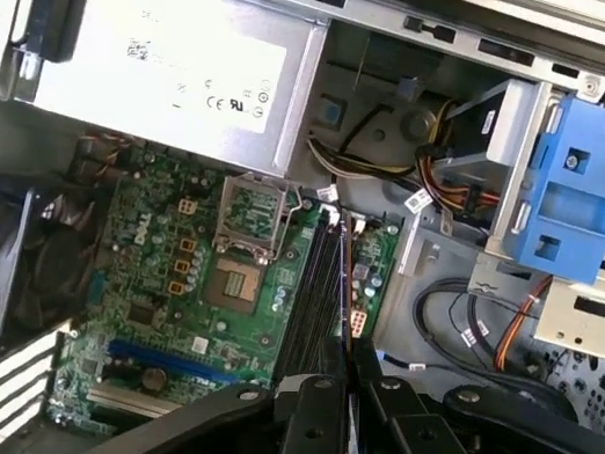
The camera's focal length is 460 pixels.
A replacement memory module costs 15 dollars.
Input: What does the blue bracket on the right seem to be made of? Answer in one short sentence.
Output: It seems to be made of plastic.
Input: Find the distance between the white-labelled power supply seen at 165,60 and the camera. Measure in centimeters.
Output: 22.4 cm
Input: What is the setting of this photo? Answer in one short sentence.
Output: It is the inside of an opened desktop computer case.
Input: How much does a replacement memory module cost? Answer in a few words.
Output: 15 dollars
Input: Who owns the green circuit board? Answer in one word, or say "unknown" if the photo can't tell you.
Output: Unknown
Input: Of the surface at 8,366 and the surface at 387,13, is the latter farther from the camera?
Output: no
